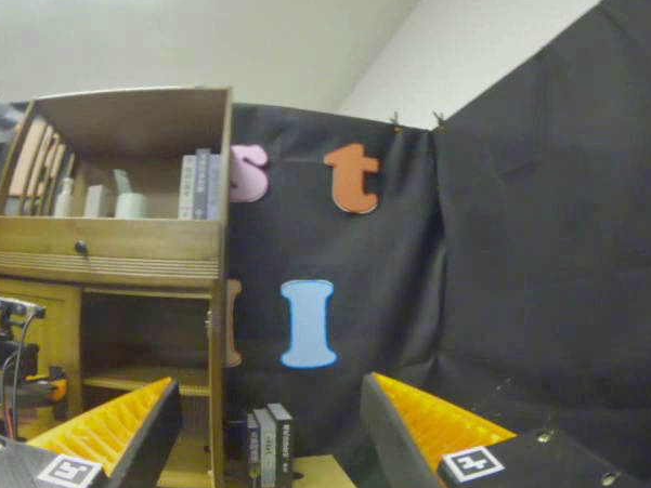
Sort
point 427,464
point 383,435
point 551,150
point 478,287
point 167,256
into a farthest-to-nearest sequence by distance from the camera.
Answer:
1. point 478,287
2. point 551,150
3. point 167,256
4. point 383,435
5. point 427,464

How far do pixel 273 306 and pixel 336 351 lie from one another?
25.2 cm

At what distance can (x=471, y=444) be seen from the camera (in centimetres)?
9.2

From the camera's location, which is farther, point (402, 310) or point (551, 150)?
point (402, 310)

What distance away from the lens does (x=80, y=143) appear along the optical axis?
922mm

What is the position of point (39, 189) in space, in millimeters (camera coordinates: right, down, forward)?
(-883, -194, 803)

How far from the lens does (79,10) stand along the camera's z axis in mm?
1342

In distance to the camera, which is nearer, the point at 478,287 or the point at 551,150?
the point at 551,150

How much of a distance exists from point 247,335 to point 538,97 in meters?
1.251

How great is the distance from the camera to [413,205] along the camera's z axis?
1257 millimetres

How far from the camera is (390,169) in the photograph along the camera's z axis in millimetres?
1303

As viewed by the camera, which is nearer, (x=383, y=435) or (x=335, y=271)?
(x=383, y=435)

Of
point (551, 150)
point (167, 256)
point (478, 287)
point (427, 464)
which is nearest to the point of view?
point (427, 464)

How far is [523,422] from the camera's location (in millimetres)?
731

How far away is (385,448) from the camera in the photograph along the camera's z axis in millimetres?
112

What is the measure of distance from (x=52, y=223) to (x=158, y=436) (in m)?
0.696

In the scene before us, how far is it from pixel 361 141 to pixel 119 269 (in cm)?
105.4

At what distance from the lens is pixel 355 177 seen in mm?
1259

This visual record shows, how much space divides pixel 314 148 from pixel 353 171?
176mm

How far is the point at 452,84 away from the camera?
1.417 m

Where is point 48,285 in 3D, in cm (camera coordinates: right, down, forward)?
(-55.1, 10.0, 53.2)

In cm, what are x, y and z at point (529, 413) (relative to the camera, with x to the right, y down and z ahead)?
(58.5, 51.8, 72.7)

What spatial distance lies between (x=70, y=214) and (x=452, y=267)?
130.4 cm
